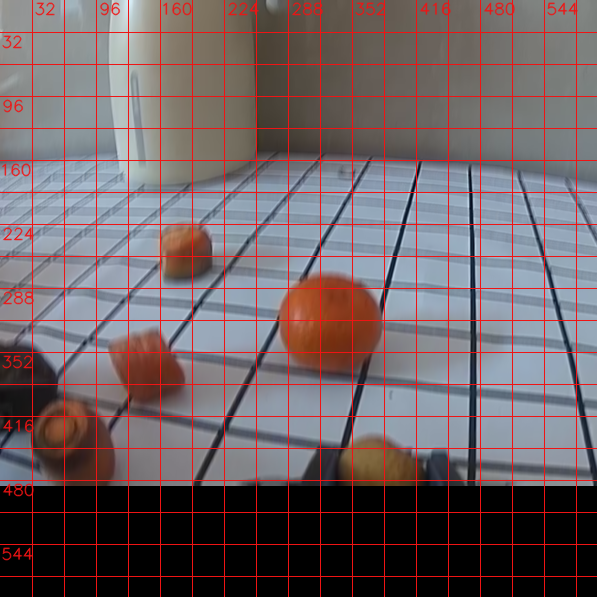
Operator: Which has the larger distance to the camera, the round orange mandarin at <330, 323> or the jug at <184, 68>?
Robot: the jug
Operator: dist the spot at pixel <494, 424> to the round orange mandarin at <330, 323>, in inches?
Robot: 3.0 inches
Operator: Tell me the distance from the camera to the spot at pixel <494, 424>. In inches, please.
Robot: 7.1 inches
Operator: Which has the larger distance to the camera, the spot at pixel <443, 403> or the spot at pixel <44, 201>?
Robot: the spot at pixel <44, 201>
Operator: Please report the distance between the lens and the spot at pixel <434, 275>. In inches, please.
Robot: 11.4 inches
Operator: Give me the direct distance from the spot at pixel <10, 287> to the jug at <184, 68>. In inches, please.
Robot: 8.5 inches
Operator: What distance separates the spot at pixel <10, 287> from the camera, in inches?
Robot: 12.3 inches
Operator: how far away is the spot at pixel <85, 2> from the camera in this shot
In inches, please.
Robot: 21.1 inches
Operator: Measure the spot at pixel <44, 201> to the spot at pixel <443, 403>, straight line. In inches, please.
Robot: 16.6 inches
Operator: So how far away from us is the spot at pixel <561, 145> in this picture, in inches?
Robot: 17.9 inches
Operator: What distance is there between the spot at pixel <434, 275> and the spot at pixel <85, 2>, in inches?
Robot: 20.7 inches
